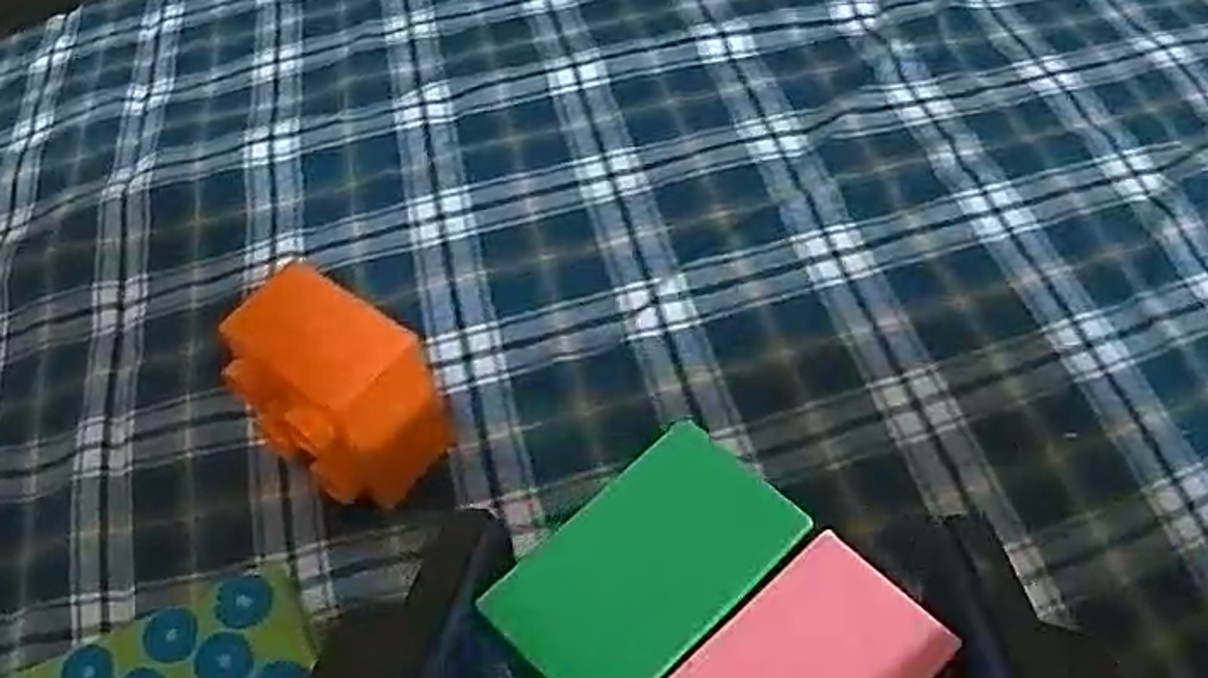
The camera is 156 millimetres above the tabletop.
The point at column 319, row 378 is 29 millimetres above the tabletop.
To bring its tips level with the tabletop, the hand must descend 36 millimetres.
